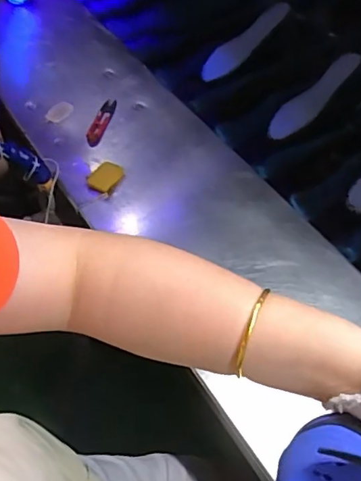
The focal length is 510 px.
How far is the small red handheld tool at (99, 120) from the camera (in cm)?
79.4
